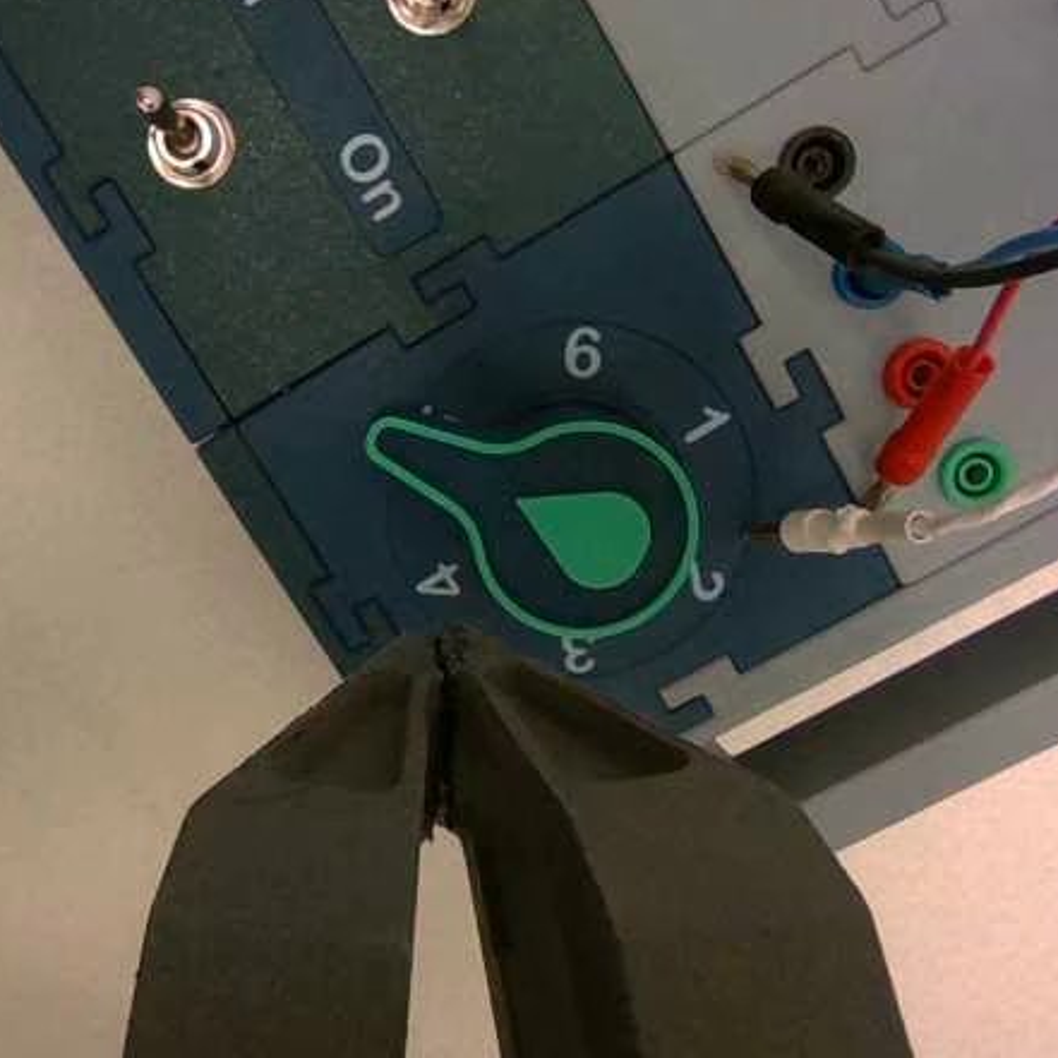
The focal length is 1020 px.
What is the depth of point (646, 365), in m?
0.199
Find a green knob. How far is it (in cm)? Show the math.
Location: (557, 538)
Endpoints: (529, 626), (533, 432)
Span in pixels = sqrt((533 - 529)^2 + (626 - 432)^2) = 194 px
True span ≈ 3.6 cm
Depth = focal length * true span / span in pixels = 1020 * 3.6 / 194 = 18.9 cm
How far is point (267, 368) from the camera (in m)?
0.204
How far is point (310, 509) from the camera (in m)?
0.209
